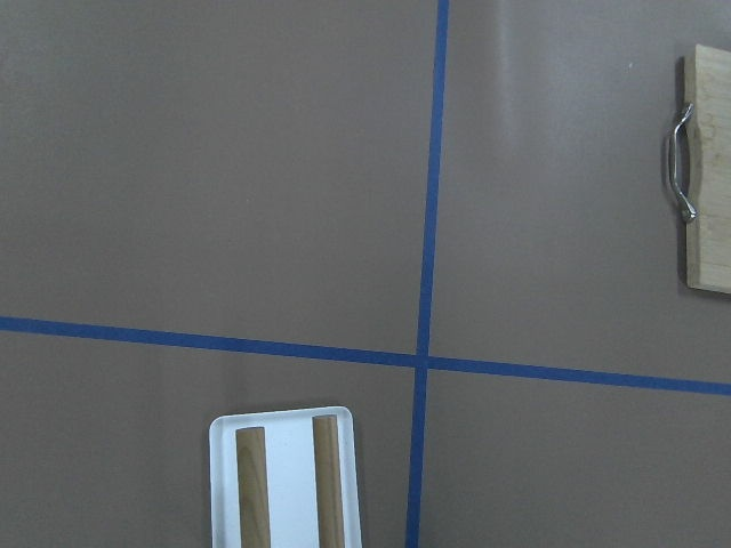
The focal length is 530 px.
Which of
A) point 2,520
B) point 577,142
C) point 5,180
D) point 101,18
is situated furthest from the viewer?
point 577,142

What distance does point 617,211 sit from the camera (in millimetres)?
477

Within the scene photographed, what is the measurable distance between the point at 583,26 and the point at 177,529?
1.831ft

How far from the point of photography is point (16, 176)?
15.93 inches

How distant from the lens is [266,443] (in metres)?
0.396

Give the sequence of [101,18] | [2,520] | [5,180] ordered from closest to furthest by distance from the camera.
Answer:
1. [2,520]
2. [5,180]
3. [101,18]

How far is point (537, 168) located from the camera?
1.554 ft

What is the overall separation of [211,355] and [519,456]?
0.832 feet

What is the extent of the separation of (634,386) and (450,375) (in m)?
0.161

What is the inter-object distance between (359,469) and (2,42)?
1.443 feet

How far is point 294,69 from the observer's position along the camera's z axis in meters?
0.456

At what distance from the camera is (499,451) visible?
16.61 inches

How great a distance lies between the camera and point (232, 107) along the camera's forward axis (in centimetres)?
44.1

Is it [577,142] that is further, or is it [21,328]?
[577,142]

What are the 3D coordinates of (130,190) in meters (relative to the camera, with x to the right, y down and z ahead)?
(-0.184, -0.068, 0.416)

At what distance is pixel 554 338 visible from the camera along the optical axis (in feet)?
1.465

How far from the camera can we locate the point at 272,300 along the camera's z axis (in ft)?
1.367

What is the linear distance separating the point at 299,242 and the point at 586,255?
24.9cm

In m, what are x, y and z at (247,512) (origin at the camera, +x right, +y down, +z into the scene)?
(-0.059, 0.117, 0.265)

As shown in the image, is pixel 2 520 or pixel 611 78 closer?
pixel 2 520

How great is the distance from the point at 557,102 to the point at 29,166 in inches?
17.72

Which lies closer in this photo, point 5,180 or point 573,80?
point 5,180

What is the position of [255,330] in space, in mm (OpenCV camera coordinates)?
(-86, 41, 411)
